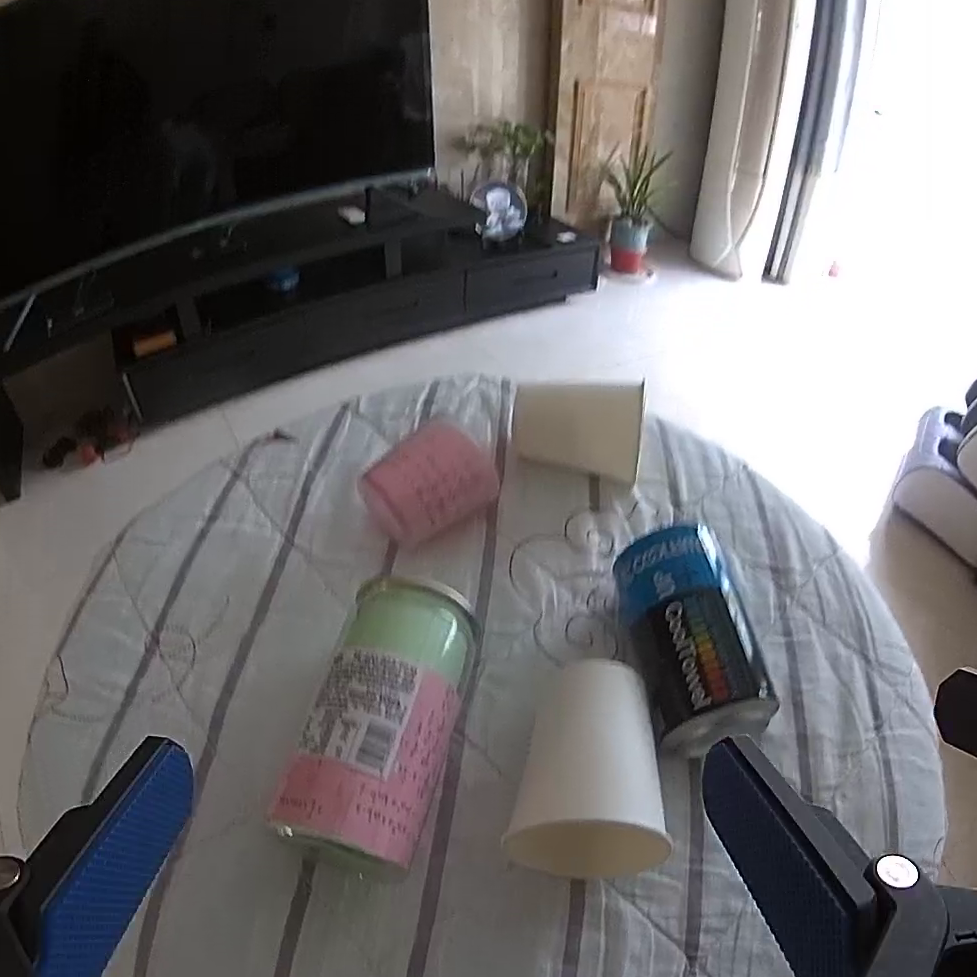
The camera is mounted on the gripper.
(1) If you number the objects in this photo along a horizontal line so that the white paper cup gets a smaller number than the pink roll, do you start counting from the left or right?
Solution: Right
(2) Suppose a radar at the camera lens pinged once. Would the echo off the white paper cup arrive before the echo off the pink roll?
Solution: Yes
(3) After turning the image a quarter turn clockwise, would the white paper cup sit below or above the pink roll?
Solution: Below
(4) Moving straight from the camera at a steady speed, which of the white paper cup or the pink roll would be reached later?
Solution: The pink roll
(5) A graduated filter darkens the photo progressively toward its top edge. Which of the pink roll or the green-and-pink jar gets darkened more?
Solution: The pink roll
